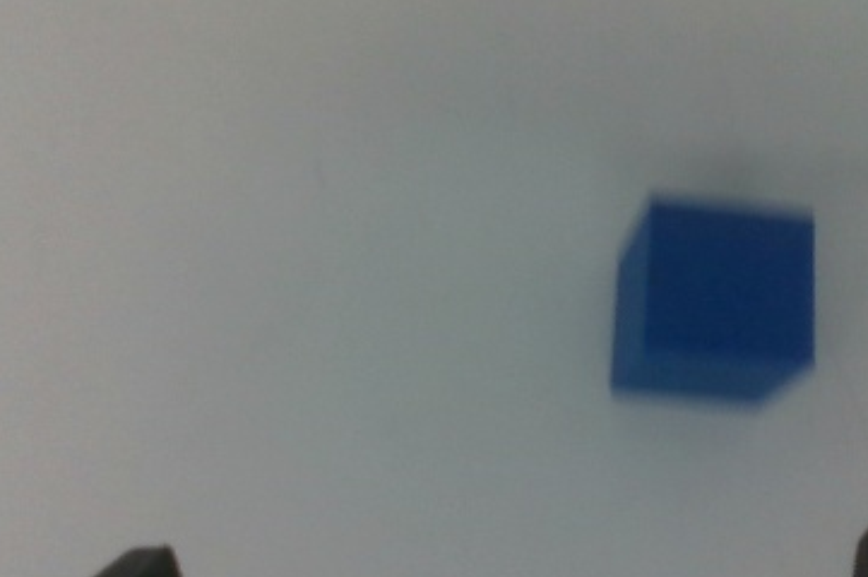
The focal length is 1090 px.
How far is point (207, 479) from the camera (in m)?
0.33
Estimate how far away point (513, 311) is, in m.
0.35
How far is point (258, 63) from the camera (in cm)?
37.6
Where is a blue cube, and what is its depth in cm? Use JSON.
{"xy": [712, 296], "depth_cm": 30.8}
